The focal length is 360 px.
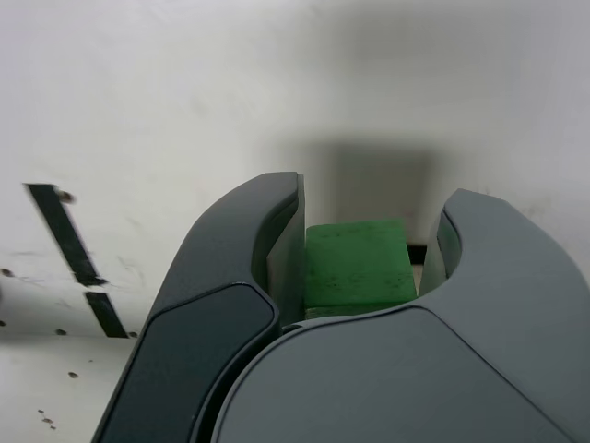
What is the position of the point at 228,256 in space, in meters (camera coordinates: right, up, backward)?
(-0.015, -0.008, -0.084)

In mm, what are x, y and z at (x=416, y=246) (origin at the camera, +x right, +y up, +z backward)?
(79, -16, -227)

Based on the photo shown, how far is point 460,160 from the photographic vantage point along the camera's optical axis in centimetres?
19.0

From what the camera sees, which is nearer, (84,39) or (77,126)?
(84,39)

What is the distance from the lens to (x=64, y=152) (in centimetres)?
20.4

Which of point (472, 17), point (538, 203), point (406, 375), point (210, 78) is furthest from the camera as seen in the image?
point (538, 203)

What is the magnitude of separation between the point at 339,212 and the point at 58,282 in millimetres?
219

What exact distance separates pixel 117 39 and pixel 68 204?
0.11 metres

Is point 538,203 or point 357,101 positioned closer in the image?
point 357,101

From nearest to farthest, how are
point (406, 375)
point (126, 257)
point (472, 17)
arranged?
1. point (406, 375)
2. point (472, 17)
3. point (126, 257)

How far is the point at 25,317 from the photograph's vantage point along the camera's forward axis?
0.30 meters

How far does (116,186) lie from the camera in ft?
0.71

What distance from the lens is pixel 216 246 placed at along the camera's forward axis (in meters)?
0.09

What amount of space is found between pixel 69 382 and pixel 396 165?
0.37 m

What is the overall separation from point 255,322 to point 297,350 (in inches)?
0.46

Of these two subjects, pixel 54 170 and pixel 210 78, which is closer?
pixel 210 78

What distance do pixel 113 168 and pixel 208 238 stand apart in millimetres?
148

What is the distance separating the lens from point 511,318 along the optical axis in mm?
62

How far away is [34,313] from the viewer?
29.3 centimetres

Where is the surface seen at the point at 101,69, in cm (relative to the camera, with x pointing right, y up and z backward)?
(-9.3, 7.5, -17.5)

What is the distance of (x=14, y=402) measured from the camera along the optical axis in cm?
38.7

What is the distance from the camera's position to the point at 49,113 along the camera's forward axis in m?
0.19

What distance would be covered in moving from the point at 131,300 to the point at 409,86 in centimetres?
24.4
